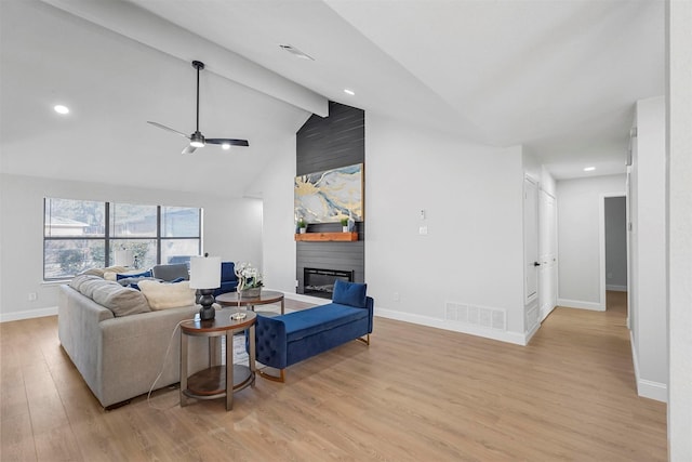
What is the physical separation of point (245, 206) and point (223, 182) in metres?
1.14

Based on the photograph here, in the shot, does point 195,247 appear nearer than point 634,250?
No

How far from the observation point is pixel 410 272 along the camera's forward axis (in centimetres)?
505

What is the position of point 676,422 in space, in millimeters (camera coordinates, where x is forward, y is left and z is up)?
(1077, -1121, -649)

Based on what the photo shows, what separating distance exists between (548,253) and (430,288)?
2.33 meters

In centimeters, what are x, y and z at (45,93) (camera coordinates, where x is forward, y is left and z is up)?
(416, 394, 180)

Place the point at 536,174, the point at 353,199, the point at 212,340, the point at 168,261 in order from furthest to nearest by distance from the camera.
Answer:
the point at 168,261 → the point at 353,199 → the point at 536,174 → the point at 212,340

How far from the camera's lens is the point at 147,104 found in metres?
4.93

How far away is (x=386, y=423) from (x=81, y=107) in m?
5.63

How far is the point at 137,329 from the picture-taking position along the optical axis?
264 cm

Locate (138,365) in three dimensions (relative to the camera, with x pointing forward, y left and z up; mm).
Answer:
(2648, 1727, -1118)

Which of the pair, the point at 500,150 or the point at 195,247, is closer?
the point at 500,150

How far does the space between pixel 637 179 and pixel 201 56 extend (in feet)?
16.3

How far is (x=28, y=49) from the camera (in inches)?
142

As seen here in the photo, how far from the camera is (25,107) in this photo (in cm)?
428

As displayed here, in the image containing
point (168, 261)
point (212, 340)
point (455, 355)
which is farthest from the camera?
point (168, 261)

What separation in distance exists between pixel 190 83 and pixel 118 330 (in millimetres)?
3873

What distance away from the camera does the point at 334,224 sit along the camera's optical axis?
615cm

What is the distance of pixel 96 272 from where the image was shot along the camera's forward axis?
4.70m

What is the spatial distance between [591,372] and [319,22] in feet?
13.4

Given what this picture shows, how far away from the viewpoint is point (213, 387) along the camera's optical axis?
8.52ft

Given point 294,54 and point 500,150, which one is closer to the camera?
point 294,54

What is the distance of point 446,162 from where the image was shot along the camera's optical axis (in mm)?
4688
